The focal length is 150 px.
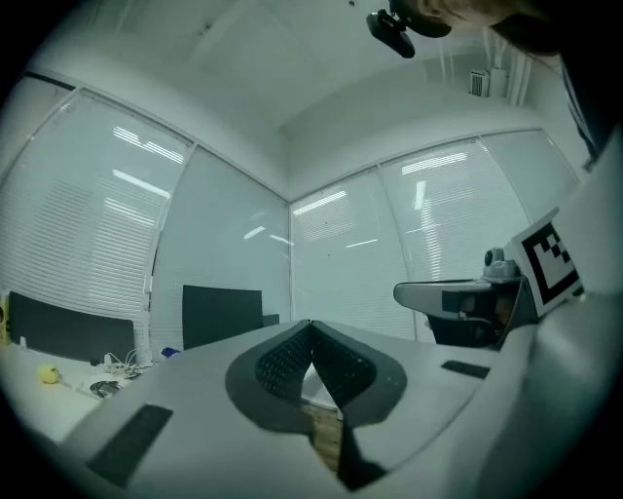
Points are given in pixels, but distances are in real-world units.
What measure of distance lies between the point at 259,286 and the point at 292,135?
2660 millimetres

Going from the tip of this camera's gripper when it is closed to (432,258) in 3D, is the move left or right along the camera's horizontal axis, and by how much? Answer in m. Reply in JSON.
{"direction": "right", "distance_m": 0.947}

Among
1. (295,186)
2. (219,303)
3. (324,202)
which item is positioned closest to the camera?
(219,303)

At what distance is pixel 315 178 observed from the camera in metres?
1.780

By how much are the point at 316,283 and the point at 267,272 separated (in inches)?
19.90

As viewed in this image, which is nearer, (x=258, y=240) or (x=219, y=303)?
(x=219, y=303)

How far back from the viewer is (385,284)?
1124 mm

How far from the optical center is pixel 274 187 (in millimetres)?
1712

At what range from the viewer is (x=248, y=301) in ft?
3.279

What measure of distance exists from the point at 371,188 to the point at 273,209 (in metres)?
1.099

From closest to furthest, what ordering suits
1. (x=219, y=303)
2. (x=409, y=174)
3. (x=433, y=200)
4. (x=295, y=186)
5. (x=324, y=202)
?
(x=219, y=303), (x=433, y=200), (x=409, y=174), (x=324, y=202), (x=295, y=186)

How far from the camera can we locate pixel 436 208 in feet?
3.301

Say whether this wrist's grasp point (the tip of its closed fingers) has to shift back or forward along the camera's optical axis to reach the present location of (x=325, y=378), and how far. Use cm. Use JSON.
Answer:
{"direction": "back", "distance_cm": 2.5}

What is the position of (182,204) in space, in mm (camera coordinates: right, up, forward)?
(-923, 325, 827)

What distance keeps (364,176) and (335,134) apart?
96.8cm

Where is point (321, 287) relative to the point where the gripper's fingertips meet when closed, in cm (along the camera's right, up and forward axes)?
(9.1, -31.8, 131.5)

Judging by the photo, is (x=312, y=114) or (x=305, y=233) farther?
(x=312, y=114)

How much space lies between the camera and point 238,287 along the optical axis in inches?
43.18

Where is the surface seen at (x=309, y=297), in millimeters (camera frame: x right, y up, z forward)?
(-27, -499, 1477)

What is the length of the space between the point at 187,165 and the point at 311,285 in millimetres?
1564

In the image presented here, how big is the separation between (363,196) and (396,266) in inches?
29.80

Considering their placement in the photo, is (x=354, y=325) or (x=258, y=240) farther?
(x=258, y=240)

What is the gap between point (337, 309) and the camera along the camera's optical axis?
128.9cm

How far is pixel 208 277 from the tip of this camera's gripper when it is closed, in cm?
110.6

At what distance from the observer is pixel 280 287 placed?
59.07 inches

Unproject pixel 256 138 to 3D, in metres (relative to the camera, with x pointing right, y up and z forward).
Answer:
(-0.724, 1.457, 1.598)

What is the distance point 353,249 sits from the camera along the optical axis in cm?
133.6
